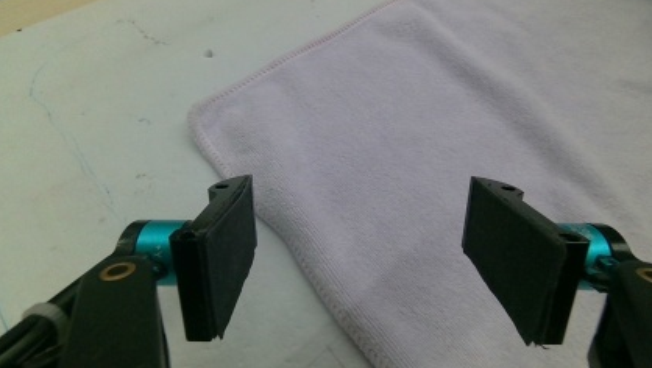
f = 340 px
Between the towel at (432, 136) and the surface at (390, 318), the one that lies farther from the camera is the towel at (432, 136).
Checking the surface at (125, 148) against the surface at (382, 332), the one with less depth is the surface at (382, 332).
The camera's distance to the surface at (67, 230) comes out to 153 mm.
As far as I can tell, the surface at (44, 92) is 191 mm from the camera.
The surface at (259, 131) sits 181 mm from the camera.
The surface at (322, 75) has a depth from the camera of 202 mm.
